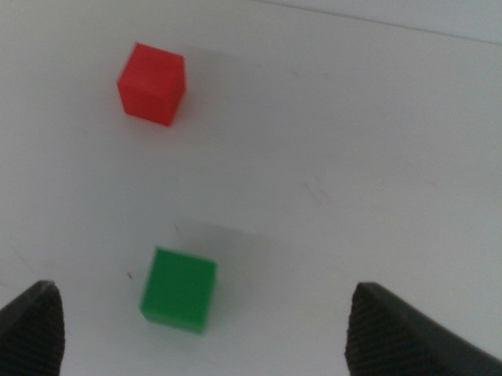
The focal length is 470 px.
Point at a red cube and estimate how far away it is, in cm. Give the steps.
Position in the image: (152, 83)
Edge pixels: (142, 118), (162, 51)
Size in pixels = sqrt((162 - 142)^2 + (118 - 51)^2) = 70 px
Actual size ≈ 7.0 cm
Depth = focal length * actual size / size in pixels = 470 * 7.0 / 70 = 47.0 cm
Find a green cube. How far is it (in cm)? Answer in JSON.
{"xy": [179, 288], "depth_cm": 36.8}
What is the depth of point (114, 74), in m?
0.524
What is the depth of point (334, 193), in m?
0.457
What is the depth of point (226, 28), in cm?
54.7
